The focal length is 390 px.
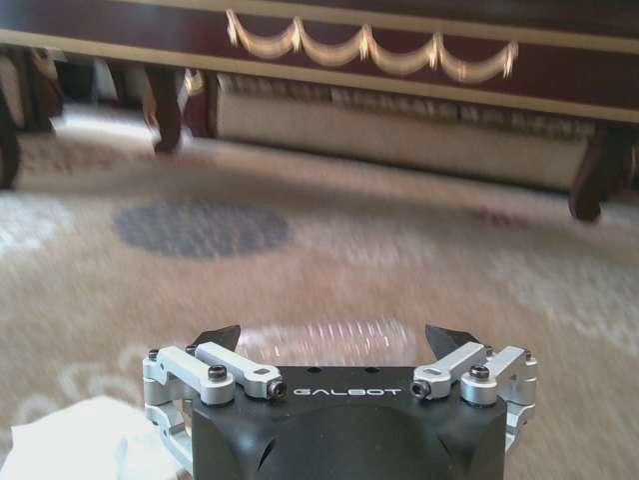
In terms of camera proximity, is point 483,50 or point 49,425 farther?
point 483,50

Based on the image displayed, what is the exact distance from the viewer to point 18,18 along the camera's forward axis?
692 mm

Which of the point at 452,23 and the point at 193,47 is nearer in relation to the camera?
the point at 452,23

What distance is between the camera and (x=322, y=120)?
1.792m

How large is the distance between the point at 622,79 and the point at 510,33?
7.41 inches

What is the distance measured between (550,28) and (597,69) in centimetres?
9.9

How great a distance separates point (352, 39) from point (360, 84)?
0.071 meters

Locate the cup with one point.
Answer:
[337, 342]

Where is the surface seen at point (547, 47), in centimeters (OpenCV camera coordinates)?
(35.7, -29.9, 59.1)

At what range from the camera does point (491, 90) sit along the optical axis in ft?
2.055

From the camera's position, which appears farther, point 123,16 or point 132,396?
point 123,16

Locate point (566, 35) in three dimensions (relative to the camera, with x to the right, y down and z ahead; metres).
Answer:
(0.379, -0.312, 0.580)

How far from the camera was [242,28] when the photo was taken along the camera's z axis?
25.67 inches

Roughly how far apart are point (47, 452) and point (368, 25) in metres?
0.660

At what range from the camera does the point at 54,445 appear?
25.3cm

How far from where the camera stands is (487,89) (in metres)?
0.627

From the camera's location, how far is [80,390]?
1.173 ft

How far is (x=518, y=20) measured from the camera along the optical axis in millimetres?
584
